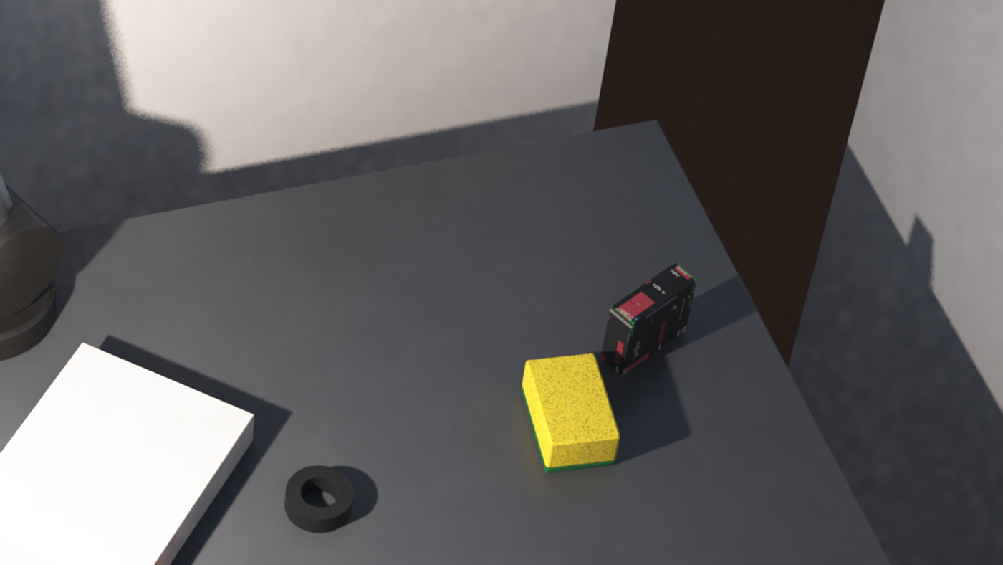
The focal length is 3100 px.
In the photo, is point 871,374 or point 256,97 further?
point 871,374

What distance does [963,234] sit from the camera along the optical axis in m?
2.882

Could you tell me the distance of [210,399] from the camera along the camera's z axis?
261.5 cm

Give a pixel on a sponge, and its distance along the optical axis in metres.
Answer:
(570, 413), 2.640 metres

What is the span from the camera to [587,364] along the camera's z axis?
8.786 feet

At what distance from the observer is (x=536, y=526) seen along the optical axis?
260.6 cm

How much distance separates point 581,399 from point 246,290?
32.4cm

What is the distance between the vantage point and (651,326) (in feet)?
8.879

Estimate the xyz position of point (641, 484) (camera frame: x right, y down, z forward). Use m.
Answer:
(0.120, 0.172, 2.647)

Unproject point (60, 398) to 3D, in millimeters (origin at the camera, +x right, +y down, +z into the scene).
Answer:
(-370, 97, 2600)

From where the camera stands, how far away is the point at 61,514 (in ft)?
8.267

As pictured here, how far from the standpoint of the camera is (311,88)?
2963mm

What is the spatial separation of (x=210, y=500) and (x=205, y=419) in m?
0.068

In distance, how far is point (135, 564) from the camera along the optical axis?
2.494 metres

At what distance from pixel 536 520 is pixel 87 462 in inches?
14.94

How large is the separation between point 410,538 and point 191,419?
0.687 feet

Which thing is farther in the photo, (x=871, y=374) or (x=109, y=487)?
(x=871, y=374)

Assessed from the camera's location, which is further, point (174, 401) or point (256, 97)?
point (256, 97)
